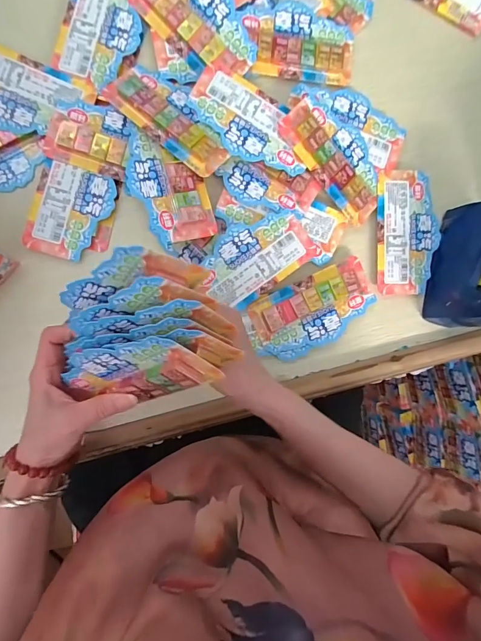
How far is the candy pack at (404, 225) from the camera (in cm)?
43.6
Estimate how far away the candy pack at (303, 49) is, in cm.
41.0
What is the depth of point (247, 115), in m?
0.39
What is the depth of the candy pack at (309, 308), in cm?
41.9
